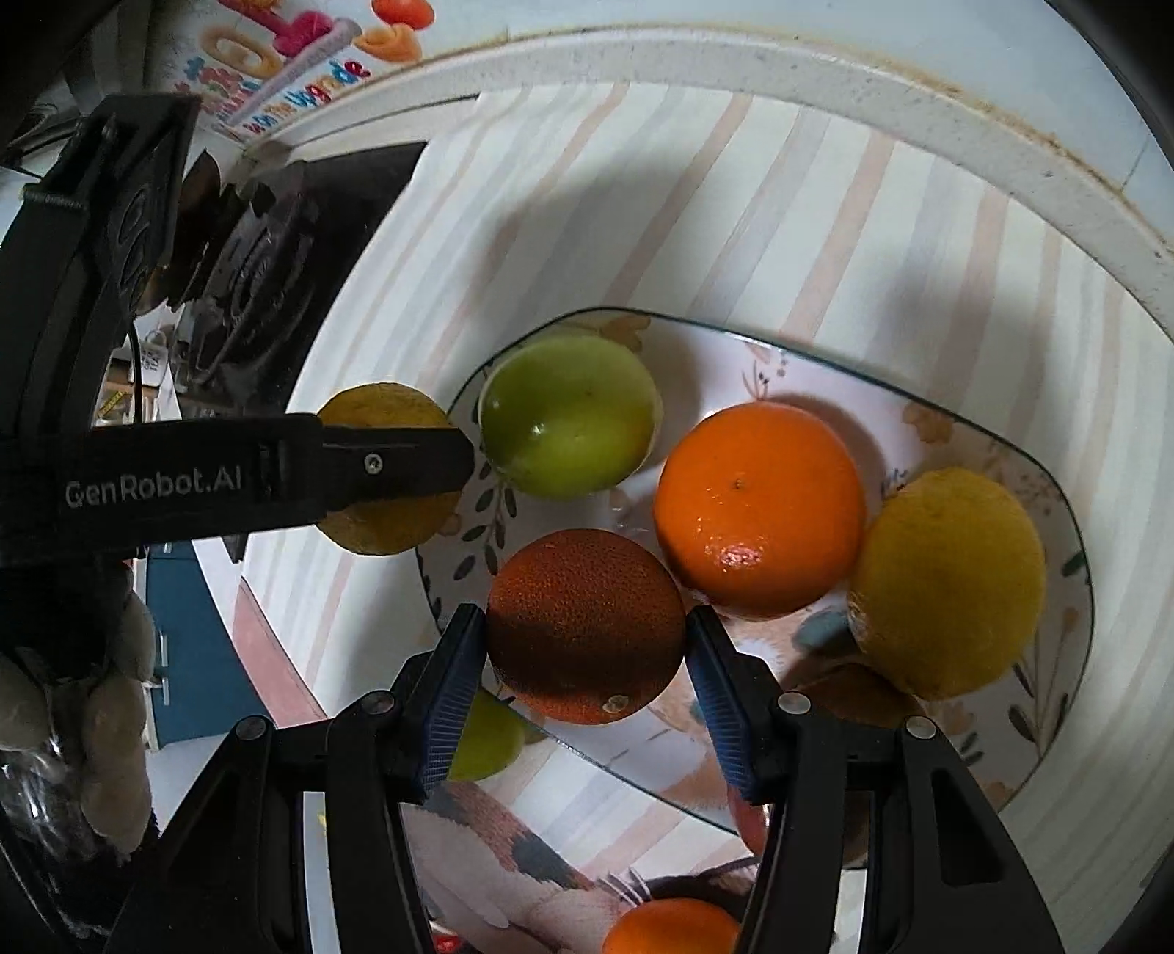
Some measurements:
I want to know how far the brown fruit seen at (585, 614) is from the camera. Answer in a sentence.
Judging by eye, the brown fruit seen at (585, 614) is 10.0 cm from the camera.
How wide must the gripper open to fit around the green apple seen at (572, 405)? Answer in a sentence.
The true width of the green apple seen at (572, 405) is 5.6 cm.
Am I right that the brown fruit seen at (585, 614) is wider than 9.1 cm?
no
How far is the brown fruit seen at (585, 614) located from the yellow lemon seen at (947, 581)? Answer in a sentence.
The brown fruit seen at (585, 614) and the yellow lemon seen at (947, 581) are 8.5 cm apart.
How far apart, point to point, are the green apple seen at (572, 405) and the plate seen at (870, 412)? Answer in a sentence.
The actual distance between the green apple seen at (572, 405) and the plate seen at (870, 412) is close to 9.5 cm.
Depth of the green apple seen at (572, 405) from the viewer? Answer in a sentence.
The distance from the camera to the green apple seen at (572, 405) is 13.1 cm.
